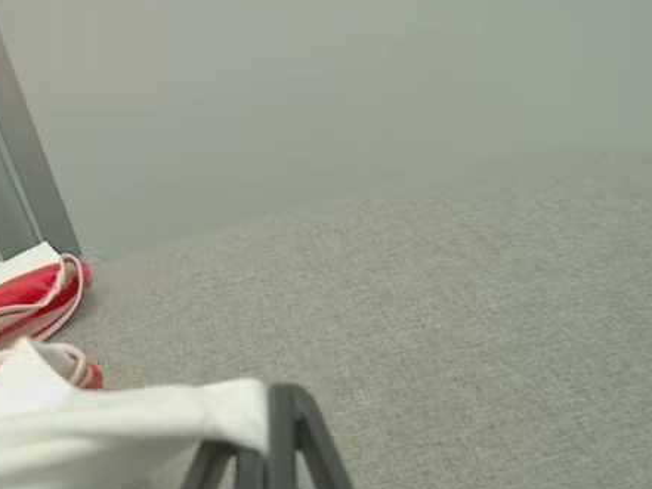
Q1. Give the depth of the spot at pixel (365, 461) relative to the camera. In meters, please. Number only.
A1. 0.230

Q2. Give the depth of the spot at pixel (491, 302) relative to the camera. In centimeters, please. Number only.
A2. 30.8

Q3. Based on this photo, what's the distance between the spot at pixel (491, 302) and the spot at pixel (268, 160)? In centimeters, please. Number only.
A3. 44.3

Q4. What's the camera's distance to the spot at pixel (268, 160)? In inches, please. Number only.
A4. 28.4

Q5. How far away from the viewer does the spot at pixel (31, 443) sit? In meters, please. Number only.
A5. 0.093

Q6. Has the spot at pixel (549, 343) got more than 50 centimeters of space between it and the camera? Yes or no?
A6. No

